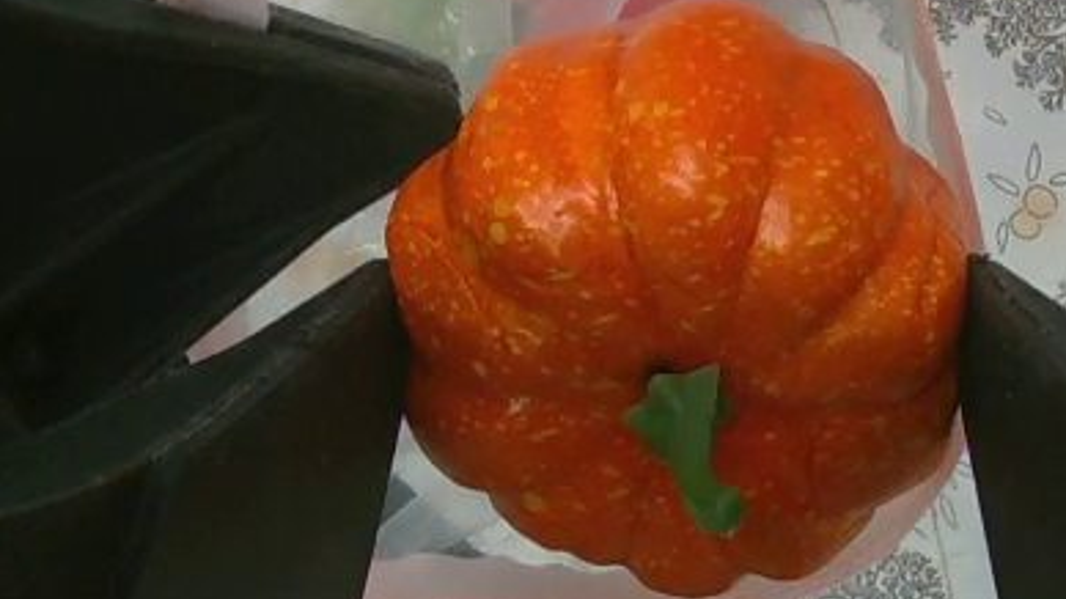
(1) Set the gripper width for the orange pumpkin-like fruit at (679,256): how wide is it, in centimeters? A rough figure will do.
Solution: 7 cm
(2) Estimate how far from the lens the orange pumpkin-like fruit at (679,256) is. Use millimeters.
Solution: 118 mm
